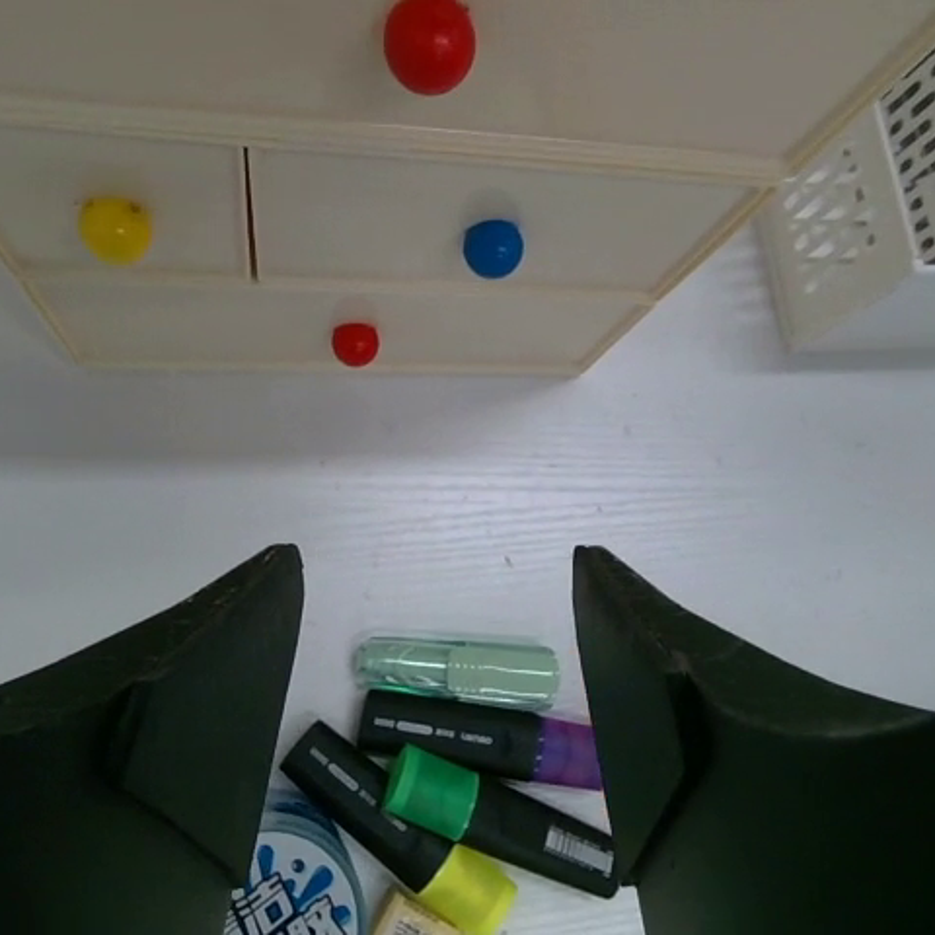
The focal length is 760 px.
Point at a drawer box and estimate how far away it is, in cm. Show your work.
Position in the image: (371, 219)
Opposite edges: (253, 214), (709, 230)
Apparent size = sqrt((709 - 253)**2 + (230 - 214)**2) = 456 px
Real size ~ 14.2 cm
Distance = focal length * real size / apparent size = 760 * 14.2 / 456 = 23.7 cm
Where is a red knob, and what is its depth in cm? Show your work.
Position in the image: (427, 39)
Opposite edges: (384, 47), (474, 47)
Apparent size = 474 - 384 = 90 px
Real size ~ 1.8 cm
Distance = focal length * real size / apparent size = 760 * 1.8 / 90 = 15.2 cm
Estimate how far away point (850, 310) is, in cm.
35.9
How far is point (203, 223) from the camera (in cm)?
22.1
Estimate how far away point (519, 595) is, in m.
0.34
